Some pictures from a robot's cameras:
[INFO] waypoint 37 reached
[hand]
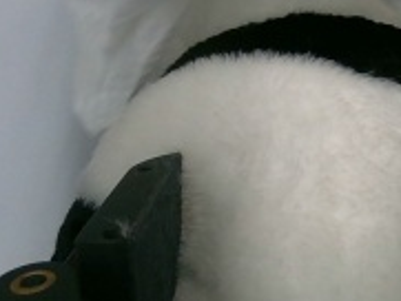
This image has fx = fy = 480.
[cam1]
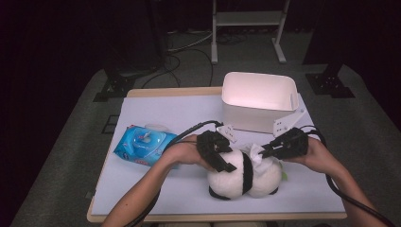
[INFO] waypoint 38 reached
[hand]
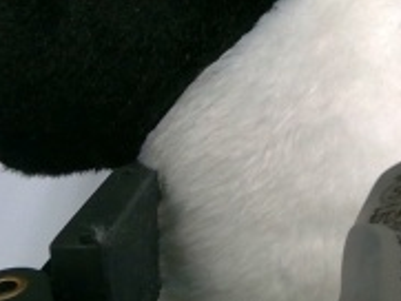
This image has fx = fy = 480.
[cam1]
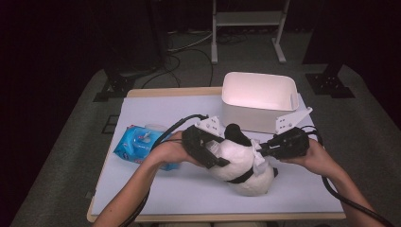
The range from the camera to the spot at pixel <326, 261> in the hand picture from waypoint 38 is 94 mm.
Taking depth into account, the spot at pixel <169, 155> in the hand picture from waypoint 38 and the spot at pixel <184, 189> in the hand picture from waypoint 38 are 8 mm apart.
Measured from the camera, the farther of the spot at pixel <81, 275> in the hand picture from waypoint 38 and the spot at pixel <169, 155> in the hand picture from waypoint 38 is the spot at pixel <169, 155> in the hand picture from waypoint 38.
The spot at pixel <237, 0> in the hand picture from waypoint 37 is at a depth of 139 mm.
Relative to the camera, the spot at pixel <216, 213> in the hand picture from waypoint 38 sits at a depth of 99 mm.
